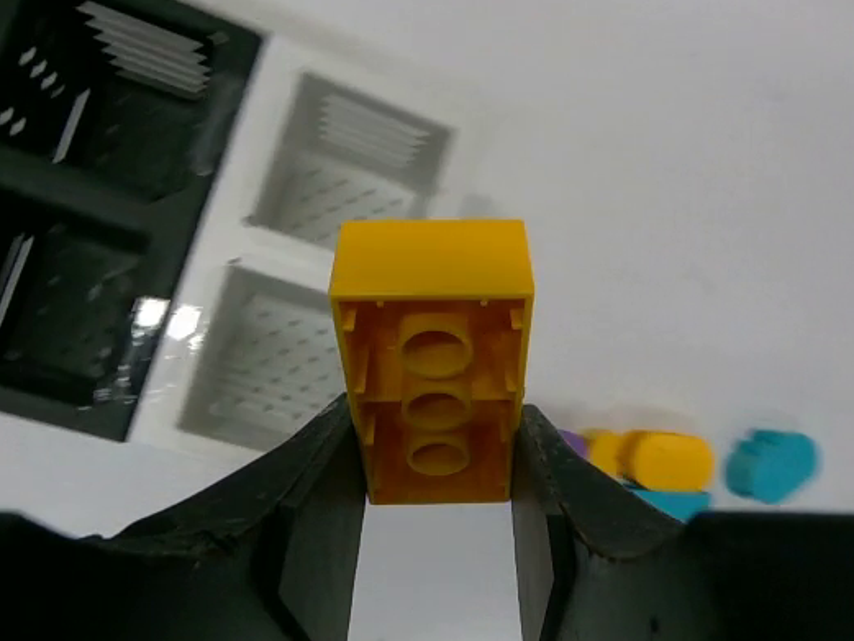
Prompt: Given the yellow-orange lego at (431, 294), is the white container at (277, 251) left or right of it in the image?
A) right B) left
Response: B)

Prompt: Does the yellow-orange lego at (431, 294) measure under 2 cm across?
A) No B) Yes
Response: A)

Prompt: Choose farther or closer: relative to the camera, which way must the yellow-orange lego at (431, 294) move to reach the white container at (277, 251)?
A) closer B) farther
Response: B)

